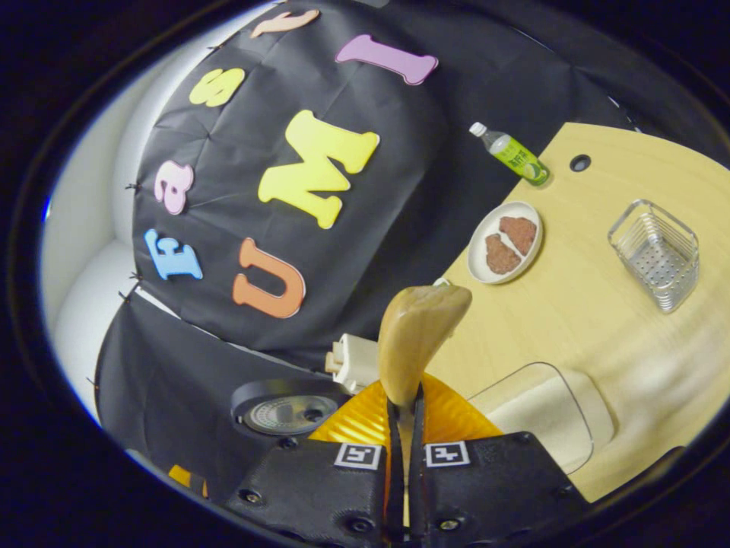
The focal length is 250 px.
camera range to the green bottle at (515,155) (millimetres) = 362
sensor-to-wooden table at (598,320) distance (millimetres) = 215
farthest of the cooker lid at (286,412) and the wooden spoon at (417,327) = cooker lid
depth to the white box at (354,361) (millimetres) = 615
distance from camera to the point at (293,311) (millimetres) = 910
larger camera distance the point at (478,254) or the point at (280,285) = point at (280,285)
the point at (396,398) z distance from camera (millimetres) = 107
